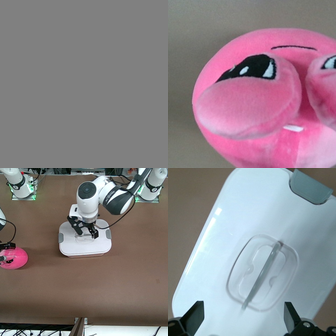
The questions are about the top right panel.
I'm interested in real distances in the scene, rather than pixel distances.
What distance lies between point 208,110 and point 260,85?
28 millimetres

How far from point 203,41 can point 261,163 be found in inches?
6.95

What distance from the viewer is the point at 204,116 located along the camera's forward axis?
10.8cm

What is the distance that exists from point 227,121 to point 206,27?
0.201 metres

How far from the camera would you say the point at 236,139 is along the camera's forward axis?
0.105m

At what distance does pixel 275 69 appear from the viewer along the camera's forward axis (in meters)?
0.115

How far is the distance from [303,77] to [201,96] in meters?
0.061

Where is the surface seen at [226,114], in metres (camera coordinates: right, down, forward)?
(-0.012, 0.015, 0.103)

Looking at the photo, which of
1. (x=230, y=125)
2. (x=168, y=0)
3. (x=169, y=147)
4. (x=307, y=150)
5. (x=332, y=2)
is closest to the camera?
(x=230, y=125)

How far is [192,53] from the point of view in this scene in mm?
288

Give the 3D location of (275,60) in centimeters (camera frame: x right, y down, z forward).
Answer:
(1.3, -1.3, 12.1)

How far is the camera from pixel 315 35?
0.182 metres

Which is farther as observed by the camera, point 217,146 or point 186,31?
point 186,31

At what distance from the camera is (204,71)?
20.5 cm

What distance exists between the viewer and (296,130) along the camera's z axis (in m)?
0.145

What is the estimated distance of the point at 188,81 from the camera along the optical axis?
0.978 ft

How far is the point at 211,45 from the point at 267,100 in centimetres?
19.5

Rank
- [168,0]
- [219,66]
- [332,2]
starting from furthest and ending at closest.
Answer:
[168,0] → [332,2] → [219,66]

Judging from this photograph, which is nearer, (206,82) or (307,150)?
(307,150)

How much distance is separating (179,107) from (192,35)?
100 millimetres

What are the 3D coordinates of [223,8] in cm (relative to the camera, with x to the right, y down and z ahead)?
(-3.3, -9.0, 26.9)

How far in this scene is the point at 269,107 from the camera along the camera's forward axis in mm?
104
